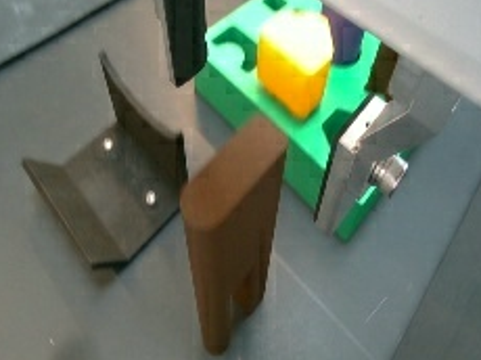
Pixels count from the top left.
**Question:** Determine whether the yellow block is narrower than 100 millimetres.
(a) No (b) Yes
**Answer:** (b) Yes

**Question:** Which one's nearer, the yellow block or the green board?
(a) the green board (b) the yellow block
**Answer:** (b) the yellow block

